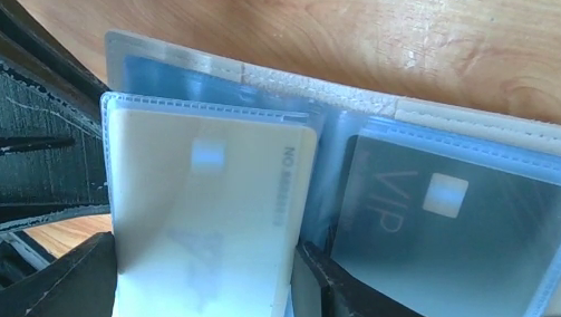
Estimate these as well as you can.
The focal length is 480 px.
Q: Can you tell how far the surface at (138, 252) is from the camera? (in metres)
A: ~0.137 m.
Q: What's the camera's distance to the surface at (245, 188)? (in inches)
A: ~5.1 in.
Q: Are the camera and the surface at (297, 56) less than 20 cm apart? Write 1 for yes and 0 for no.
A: 1
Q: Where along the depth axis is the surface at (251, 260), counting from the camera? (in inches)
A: ~5.5 in.
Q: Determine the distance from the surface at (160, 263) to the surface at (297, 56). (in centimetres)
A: ~7.9 cm.
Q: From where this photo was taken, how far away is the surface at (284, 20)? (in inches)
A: ~6.2 in.
